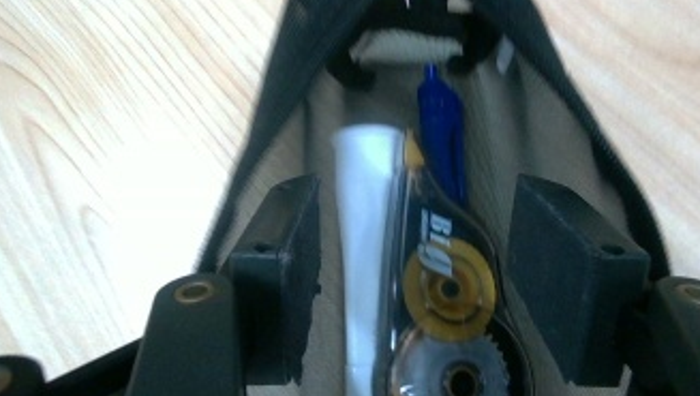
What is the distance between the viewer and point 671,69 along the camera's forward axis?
176 millimetres

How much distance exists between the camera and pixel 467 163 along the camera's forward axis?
0.576 ft

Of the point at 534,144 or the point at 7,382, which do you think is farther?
the point at 534,144

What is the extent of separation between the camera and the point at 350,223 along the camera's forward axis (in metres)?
0.153

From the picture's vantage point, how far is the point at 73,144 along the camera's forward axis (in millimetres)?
196

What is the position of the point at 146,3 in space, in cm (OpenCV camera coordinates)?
(-9.1, -8.7, 20.9)

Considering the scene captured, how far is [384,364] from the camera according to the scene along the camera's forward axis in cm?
14.1

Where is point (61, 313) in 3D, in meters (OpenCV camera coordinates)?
(-0.109, 0.044, 0.179)

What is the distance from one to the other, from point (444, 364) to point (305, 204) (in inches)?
2.91

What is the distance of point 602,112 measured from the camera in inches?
6.87

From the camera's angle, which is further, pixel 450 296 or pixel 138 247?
pixel 138 247

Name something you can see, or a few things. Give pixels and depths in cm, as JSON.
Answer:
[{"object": "correction tape", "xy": [452, 322], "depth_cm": 13.9}]

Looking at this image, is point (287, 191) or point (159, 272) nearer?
point (287, 191)

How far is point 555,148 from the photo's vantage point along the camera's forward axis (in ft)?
0.568

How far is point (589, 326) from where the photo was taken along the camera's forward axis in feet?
0.234

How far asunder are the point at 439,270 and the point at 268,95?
2.85 inches

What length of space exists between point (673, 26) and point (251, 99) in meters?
0.173

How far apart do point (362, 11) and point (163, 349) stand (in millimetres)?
98
